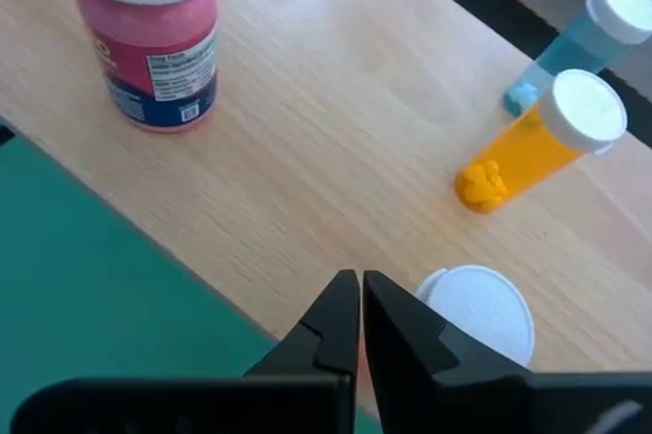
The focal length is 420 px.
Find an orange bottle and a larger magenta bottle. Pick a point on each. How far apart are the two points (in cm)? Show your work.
Orange bottle: pixel (573, 124), depth ≈ 12.0 cm
Larger magenta bottle: pixel (151, 32), depth ≈ 11.1 cm
Gap across the image ≈ 12.1 cm
Depth gap = 12.0 − 11.1 = 0.9 cm
Straight-line distance = √(gap across the image² + depth gap²) = √(12.1² + 0.9²) = 12.1 cm
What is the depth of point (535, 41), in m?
1.80
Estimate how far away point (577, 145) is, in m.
0.12
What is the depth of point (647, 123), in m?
1.78
